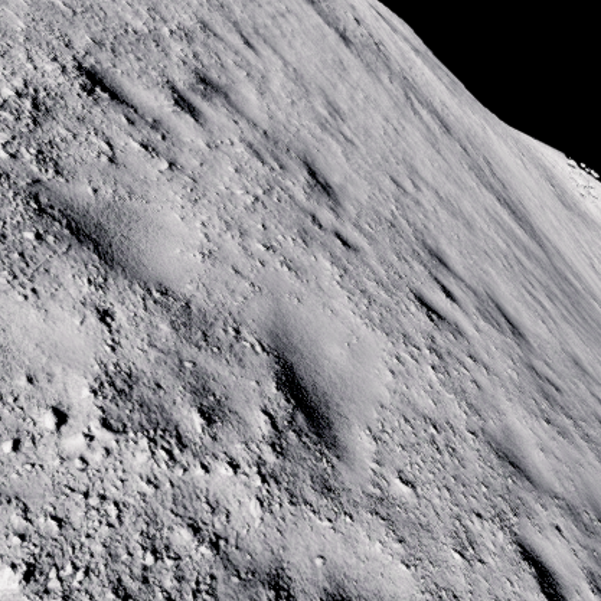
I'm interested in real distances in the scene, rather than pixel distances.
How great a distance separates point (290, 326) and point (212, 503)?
165cm

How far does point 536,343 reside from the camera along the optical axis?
781 centimetres

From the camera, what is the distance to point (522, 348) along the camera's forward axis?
277 inches

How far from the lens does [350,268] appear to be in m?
5.14

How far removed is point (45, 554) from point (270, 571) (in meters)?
0.94

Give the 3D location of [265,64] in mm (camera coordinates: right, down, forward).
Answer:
(-546, -4199, 8735)

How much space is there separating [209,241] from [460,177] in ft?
40.3

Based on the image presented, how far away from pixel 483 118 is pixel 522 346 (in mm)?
32966

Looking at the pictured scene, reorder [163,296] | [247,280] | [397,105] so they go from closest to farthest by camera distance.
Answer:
1. [163,296]
2. [247,280]
3. [397,105]

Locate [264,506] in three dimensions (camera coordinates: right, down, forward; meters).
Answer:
(-0.18, 1.08, 2.39)

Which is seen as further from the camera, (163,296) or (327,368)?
(327,368)

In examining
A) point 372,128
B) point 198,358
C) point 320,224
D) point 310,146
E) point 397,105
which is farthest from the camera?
point 397,105

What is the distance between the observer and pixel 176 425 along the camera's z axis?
2466mm

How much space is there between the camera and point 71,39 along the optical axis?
16.3 feet

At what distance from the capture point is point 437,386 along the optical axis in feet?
14.4

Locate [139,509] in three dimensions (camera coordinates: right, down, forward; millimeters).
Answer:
(-687, 913, 2063)

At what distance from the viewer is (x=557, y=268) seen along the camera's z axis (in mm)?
15697

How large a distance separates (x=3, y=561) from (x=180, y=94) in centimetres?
512

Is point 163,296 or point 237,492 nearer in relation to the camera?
point 237,492

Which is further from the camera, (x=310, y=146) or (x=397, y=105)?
(x=397, y=105)

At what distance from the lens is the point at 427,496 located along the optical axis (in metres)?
3.15

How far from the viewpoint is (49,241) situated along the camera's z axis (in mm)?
2913

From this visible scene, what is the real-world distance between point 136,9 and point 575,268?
19.8 meters
